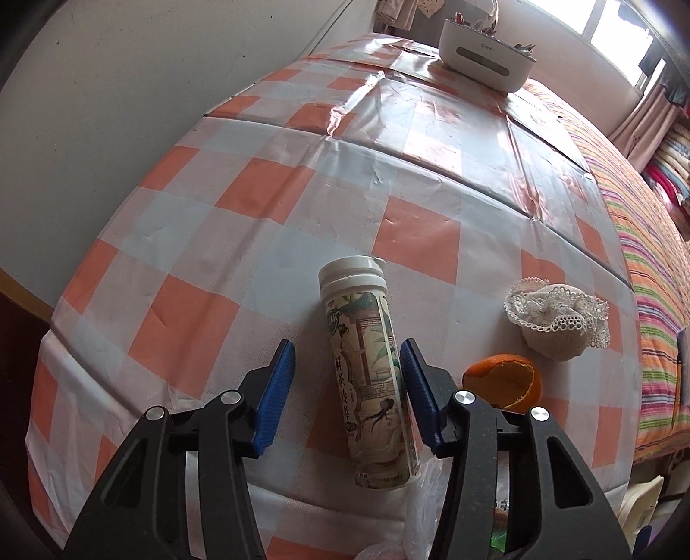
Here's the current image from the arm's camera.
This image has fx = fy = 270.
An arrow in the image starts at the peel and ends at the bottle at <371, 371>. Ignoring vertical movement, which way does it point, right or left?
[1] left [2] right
1

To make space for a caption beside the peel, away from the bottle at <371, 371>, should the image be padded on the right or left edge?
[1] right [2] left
1

